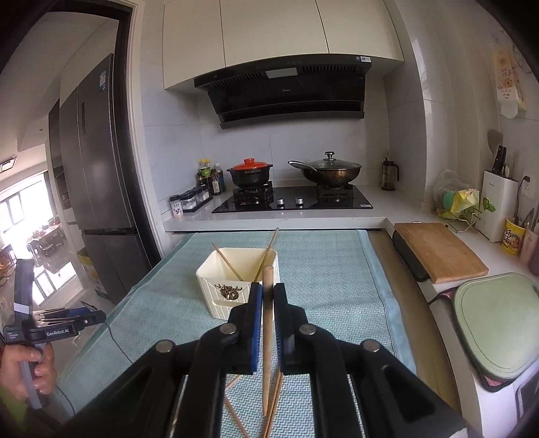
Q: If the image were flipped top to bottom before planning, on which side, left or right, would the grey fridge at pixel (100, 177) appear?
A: left
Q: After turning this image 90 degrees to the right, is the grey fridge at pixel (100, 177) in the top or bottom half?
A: top
